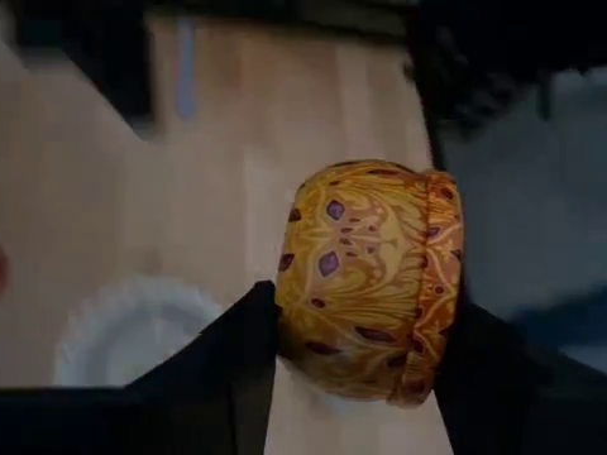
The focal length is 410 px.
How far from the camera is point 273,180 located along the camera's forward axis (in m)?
0.473

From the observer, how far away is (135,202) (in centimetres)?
42.2

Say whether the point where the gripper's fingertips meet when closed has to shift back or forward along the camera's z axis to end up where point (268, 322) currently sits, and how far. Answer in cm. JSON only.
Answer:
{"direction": "back", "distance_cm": 2.4}

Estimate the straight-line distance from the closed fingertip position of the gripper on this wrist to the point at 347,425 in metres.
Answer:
0.355

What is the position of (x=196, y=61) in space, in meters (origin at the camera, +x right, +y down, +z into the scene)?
(-0.129, -0.200, 0.494)

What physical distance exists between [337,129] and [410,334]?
463 millimetres

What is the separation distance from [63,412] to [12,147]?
18.41 inches

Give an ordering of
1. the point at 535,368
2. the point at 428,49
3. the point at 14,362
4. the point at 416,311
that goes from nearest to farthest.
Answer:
1. the point at 535,368
2. the point at 416,311
3. the point at 14,362
4. the point at 428,49

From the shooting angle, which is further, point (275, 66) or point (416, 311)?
point (275, 66)

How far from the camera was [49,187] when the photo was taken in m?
0.404

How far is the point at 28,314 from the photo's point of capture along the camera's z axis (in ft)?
1.200

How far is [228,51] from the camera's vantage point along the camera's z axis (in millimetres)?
511

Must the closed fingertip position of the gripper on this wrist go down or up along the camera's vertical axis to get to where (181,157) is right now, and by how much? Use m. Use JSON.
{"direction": "up", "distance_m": 0.097}

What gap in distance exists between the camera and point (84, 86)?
0.446 meters

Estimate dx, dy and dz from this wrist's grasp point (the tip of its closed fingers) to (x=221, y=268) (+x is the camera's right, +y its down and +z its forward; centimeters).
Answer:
(-9.6, 2.3, 31.6)

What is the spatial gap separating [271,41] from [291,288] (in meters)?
0.515

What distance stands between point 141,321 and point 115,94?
0.572 feet

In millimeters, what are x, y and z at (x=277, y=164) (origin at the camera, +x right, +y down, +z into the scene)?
(-30, -73, 481)

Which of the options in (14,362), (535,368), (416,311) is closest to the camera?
(535,368)

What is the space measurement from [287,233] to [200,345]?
0.128ft

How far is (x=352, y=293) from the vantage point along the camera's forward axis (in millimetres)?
86

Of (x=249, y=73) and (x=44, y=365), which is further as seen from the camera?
(x=249, y=73)

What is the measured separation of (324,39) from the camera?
56.3cm

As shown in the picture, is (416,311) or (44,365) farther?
(44,365)

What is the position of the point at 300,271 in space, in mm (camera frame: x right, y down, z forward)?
(-1, 10, 92)

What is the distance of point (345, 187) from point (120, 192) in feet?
1.249

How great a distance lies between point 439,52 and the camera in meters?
0.615
